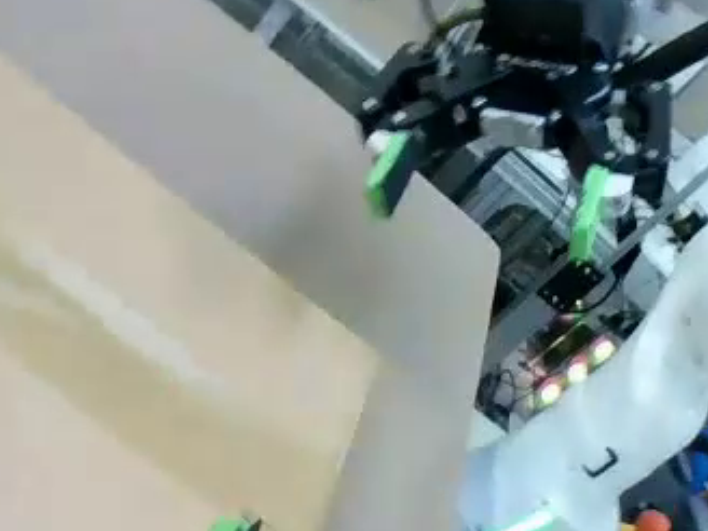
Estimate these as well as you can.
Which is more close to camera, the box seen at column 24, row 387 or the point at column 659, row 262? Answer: box seen at column 24, row 387
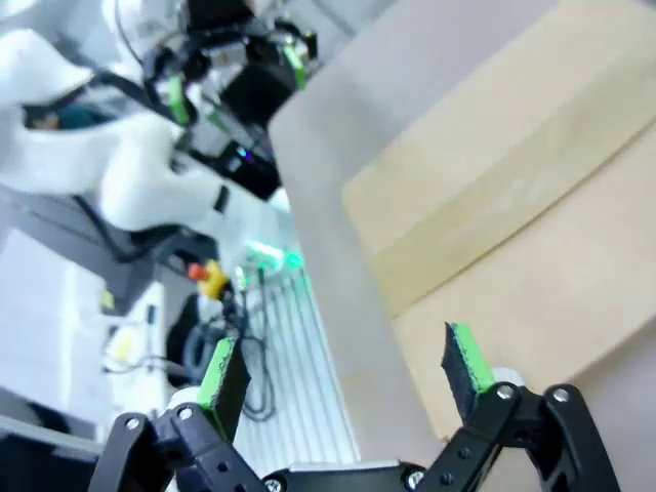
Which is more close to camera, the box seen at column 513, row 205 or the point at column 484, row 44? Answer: box seen at column 513, row 205
